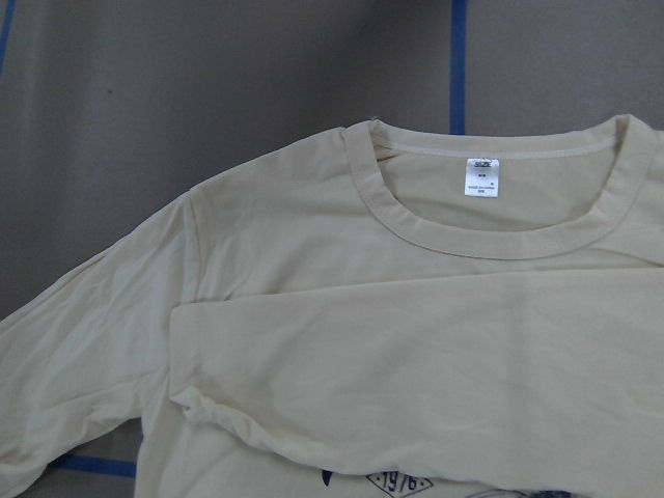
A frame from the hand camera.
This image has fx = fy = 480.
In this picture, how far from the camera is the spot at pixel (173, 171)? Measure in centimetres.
Approx. 36.6 centimetres.
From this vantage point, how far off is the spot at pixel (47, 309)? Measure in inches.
Approx. 14.3 inches.
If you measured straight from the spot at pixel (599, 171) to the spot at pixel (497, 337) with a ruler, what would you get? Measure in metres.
Approx. 0.122 metres.
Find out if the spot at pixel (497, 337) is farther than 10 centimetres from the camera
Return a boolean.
True
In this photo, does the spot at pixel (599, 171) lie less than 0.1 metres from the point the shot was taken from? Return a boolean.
False
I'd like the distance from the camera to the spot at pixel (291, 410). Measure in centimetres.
Approx. 30.8 centimetres.
